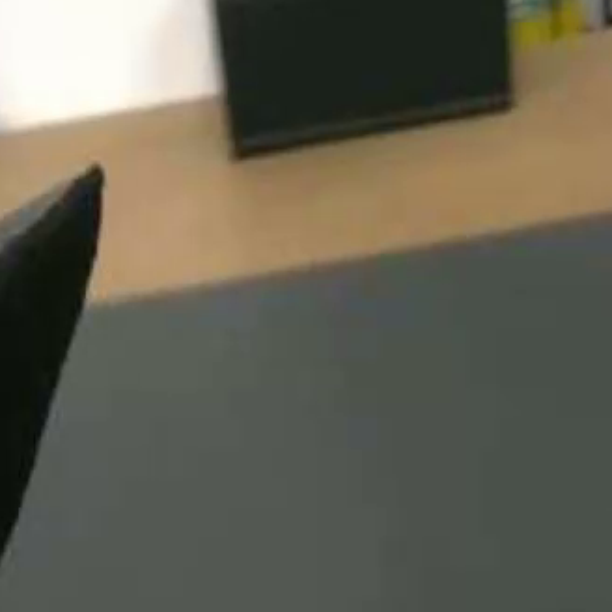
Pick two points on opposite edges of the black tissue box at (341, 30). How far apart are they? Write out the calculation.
True span: about 19.4 cm
Edges: (219, 48), (505, 8)
Span in the image = sqrt((505 - 219)^2 + (48 - 8)^2) = 289 px
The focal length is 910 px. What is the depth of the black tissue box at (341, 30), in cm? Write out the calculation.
Depth = focal length * true span / span in the image = 910 * 19.4 / 289 = 61.1 cm
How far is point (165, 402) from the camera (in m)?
0.424
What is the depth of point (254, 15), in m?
0.603
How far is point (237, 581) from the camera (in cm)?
33.4
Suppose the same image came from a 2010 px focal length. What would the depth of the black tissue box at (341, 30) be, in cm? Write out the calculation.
Depth = focal length * true span / span in the image = 2010 * 19.4 / 289 = 134.9 cm
